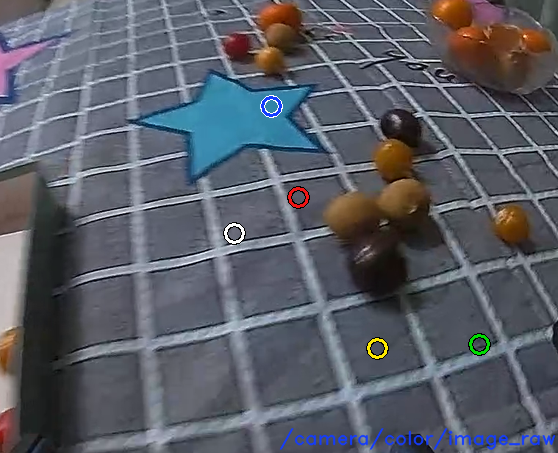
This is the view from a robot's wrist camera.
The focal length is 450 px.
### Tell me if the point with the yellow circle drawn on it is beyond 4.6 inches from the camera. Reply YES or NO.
YES.

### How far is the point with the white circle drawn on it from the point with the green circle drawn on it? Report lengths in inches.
5.1 inches.

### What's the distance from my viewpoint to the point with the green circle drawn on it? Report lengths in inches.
7.3 inches.

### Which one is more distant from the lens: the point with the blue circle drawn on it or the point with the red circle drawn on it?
The point with the blue circle drawn on it.

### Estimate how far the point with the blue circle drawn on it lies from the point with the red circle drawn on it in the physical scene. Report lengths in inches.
3.7 inches.

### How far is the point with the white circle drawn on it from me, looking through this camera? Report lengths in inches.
9.0 inches.

